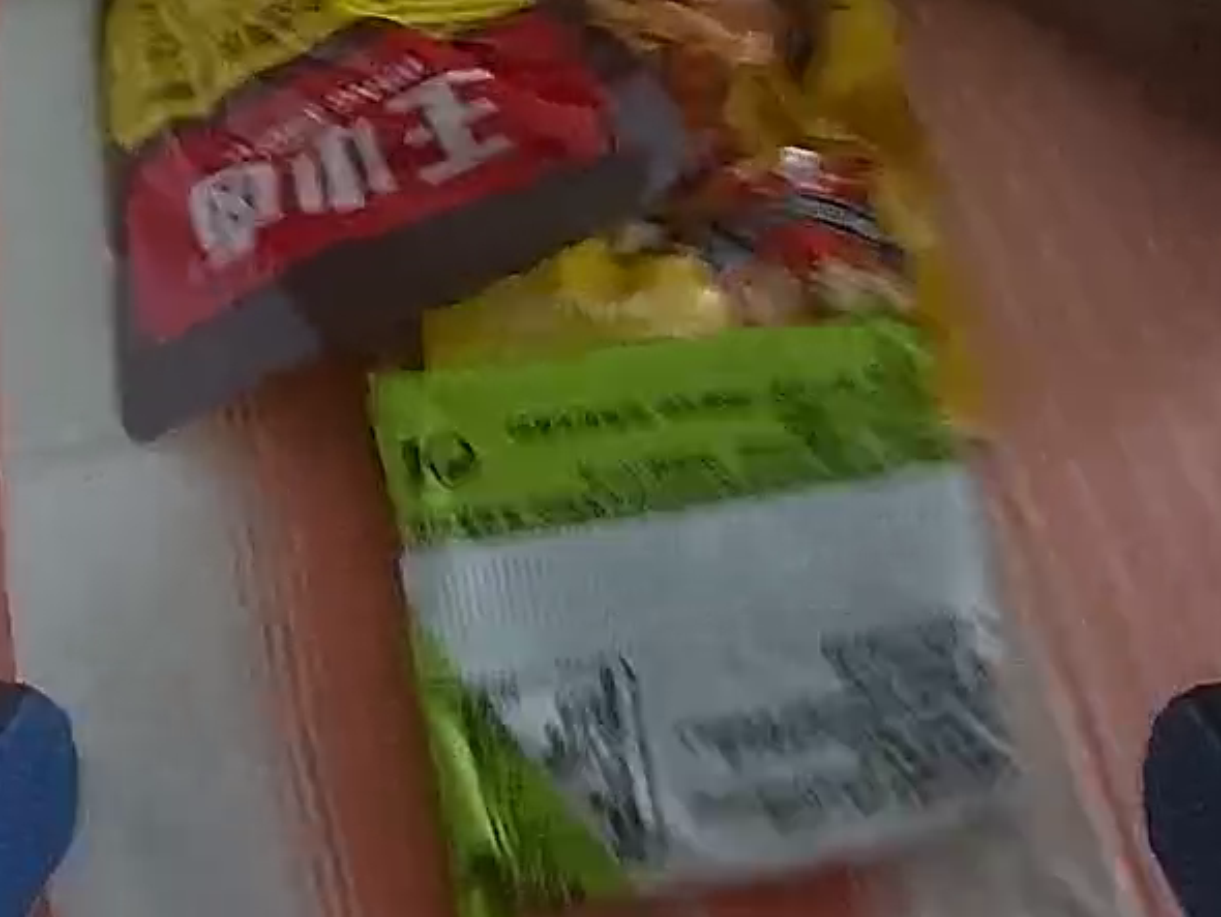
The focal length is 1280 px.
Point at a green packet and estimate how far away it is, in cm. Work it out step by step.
Location: (694, 580)
Edges: (415, 666), (988, 567)
Size in the image = √((988 − 415)² + (666 − 567)²) = 581 px
True size ≈ 5.3 cm
Distance from the camera = focal length × true size / size in the image = 1280 × 5.3 / 581 = 11.7 cm
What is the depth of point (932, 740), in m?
0.108
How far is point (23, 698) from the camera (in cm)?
9.9
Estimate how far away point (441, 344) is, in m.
0.120
